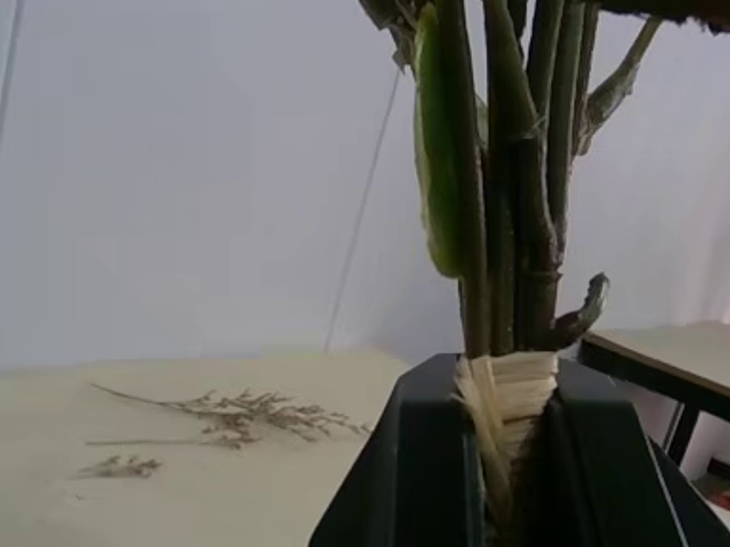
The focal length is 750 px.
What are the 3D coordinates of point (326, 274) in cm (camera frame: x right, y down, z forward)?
(-3.8, 0.2, 77.5)

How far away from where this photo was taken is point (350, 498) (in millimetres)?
67

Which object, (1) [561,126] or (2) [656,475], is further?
(1) [561,126]

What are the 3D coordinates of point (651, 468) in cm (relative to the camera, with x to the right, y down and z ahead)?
(2.6, 1.8, 6.6)

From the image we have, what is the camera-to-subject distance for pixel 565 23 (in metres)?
0.09

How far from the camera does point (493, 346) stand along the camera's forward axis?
0.278 feet

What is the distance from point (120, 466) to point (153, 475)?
19 mm

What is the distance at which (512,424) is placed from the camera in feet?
0.25

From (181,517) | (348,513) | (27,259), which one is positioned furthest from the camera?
(27,259)

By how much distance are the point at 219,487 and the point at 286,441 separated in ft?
0.30

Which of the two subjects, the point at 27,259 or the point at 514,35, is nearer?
the point at 514,35

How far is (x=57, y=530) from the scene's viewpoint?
1.183ft

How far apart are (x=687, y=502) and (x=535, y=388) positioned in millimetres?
21

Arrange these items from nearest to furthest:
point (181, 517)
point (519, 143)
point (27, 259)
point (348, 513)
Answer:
point (348, 513), point (519, 143), point (181, 517), point (27, 259)

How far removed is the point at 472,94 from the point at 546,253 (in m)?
0.02

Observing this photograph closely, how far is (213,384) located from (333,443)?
0.11m

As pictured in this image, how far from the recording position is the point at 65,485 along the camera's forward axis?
40.1 centimetres

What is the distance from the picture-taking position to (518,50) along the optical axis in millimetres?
88

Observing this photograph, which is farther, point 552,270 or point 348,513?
point 552,270

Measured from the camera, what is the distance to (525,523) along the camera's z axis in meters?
0.07

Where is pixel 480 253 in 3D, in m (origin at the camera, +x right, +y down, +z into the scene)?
(0.013, -0.002, 0.086)

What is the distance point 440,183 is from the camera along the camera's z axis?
0.287 feet
